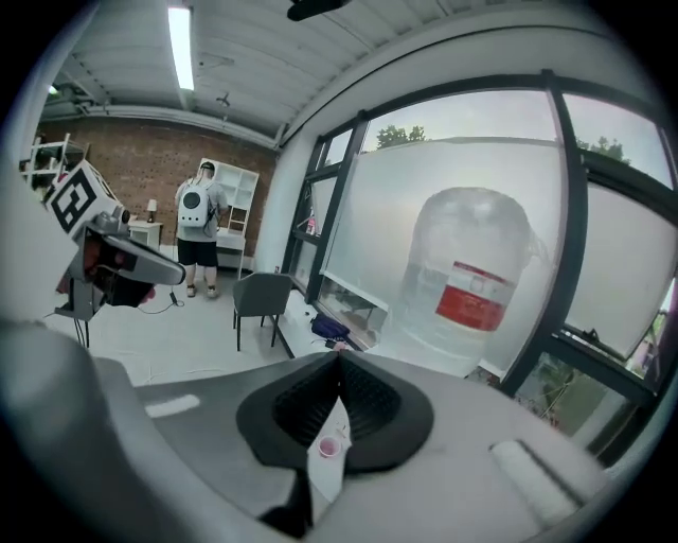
(1) From this vantage point, how far off is the spot at pixel (247,207)?
Solution: about 98.8 inches
(2) I'm checking: the spot at pixel (343,278) further than 35 inches from the camera?
Solution: yes
(3) Give me the range from the camera to the spot at pixel (399,263).
Solution: about 39.9 inches
(4) camera to the spot at pixel (372,343) distance pls
Solution: about 46.5 inches
